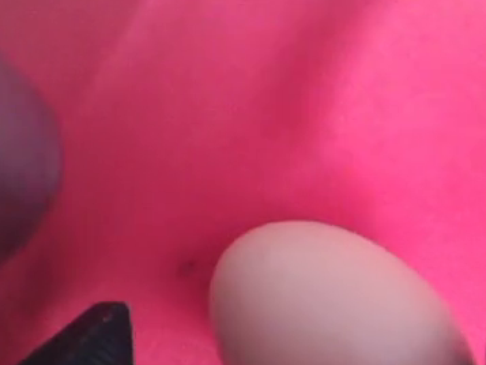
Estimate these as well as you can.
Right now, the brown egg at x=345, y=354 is 0.007 meters from the gripper tips.
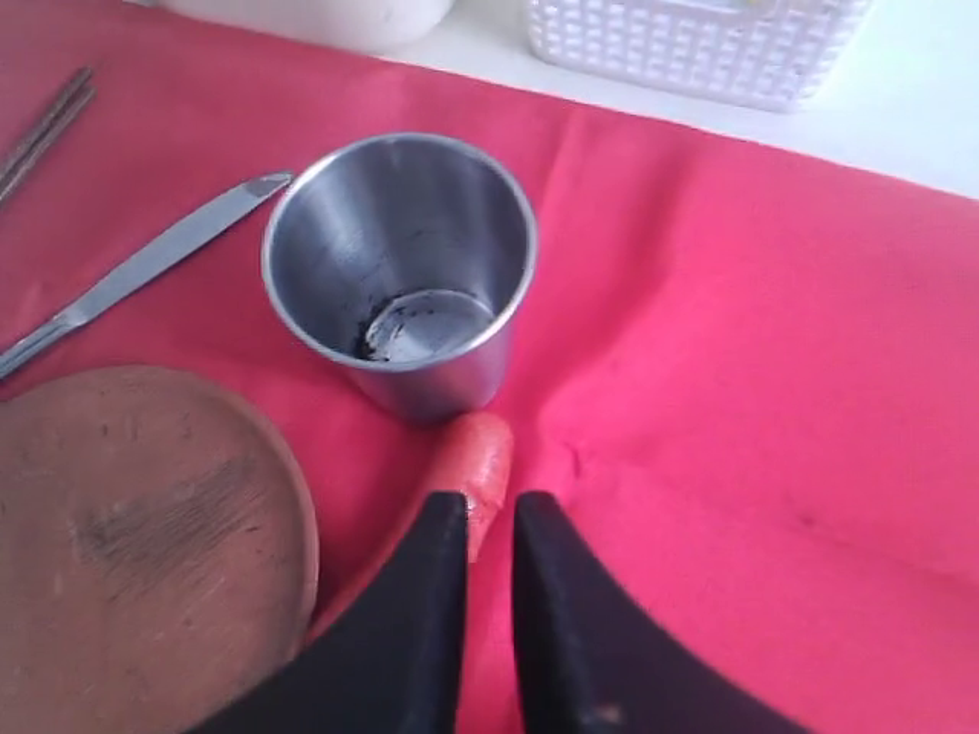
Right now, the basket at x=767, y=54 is 0.245 meters from the gripper tips.
